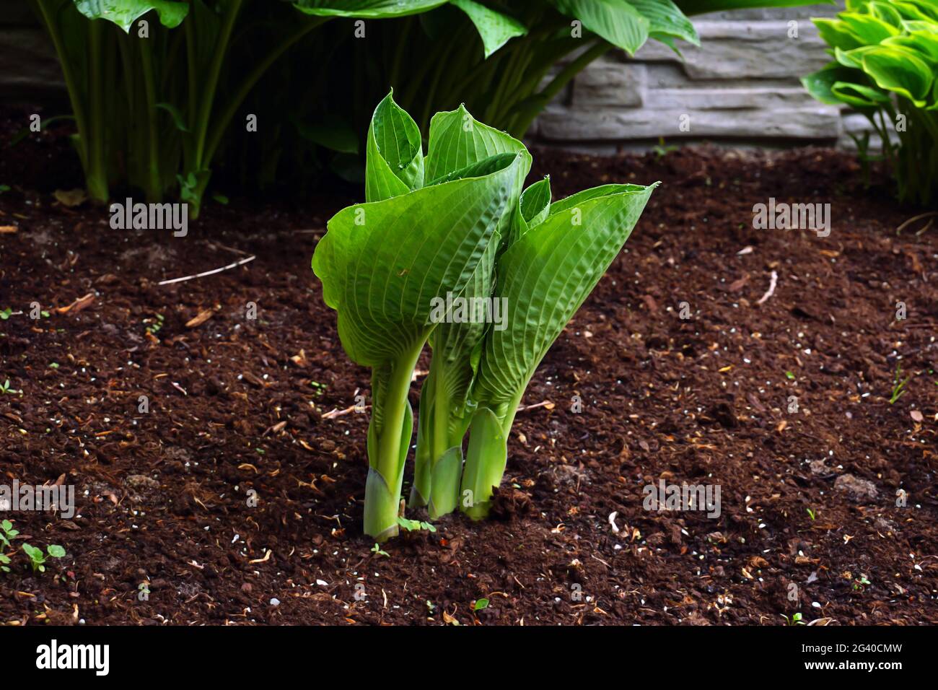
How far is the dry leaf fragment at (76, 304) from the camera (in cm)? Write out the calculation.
Endpoints: (57, 312), (95, 294)
Real size ≈ 10.3 cm
Apparent size = √((95 − 57)² + (312 − 294)²) = 42 px
Focal length ≈ 940 px
Distance = focal length × real size ÷ apparent size = 940 × 10.3 ÷ 42 = 230.5 cm
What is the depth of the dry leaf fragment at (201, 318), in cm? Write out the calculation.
Endpoints: (187, 328), (213, 309)
Real size ≈ 7.9 cm
Apparent size = √((213 − 187)² + (328 − 309)²) = 32 px
Distance = focal length × real size ÷ apparent size = 940 × 7.9 ÷ 32 = 232.1 cm
